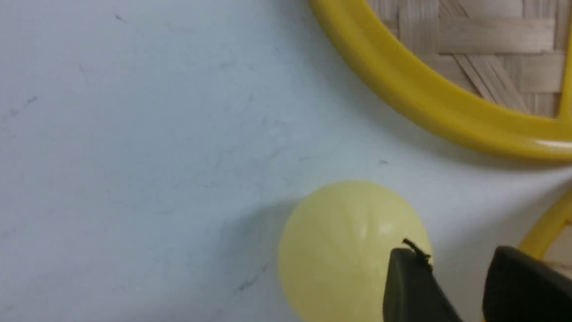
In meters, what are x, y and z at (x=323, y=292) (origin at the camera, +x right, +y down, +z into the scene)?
(0.012, 0.042, 0.141)

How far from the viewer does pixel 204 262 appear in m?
0.173

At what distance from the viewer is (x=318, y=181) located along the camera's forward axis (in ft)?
0.597

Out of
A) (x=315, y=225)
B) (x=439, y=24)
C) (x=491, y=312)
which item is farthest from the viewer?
(x=439, y=24)

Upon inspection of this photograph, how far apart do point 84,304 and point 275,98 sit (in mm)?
108

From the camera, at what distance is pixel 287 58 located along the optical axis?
0.619 ft

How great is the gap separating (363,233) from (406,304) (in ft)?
0.176

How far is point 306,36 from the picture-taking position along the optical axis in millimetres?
190

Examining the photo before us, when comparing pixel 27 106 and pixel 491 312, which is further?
pixel 27 106

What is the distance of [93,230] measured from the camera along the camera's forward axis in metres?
0.171

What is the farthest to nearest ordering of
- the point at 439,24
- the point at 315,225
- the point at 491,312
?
the point at 439,24 → the point at 315,225 → the point at 491,312

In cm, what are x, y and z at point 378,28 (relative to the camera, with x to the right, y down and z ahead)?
(3.5, -5.0, 17.2)

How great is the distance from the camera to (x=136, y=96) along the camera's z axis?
7.09 inches

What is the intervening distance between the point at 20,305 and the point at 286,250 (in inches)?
3.99

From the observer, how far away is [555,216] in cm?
18.3

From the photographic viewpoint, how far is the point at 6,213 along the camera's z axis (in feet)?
0.552

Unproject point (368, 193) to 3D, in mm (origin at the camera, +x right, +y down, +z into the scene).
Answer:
(29, 11, 157)

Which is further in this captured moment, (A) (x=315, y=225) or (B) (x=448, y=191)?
(B) (x=448, y=191)

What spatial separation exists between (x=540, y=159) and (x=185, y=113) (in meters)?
0.144

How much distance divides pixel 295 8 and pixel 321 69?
0.094 feet

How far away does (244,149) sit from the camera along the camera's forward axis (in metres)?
0.181

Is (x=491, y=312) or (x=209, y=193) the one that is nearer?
(x=491, y=312)

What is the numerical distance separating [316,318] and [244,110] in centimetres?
8.6
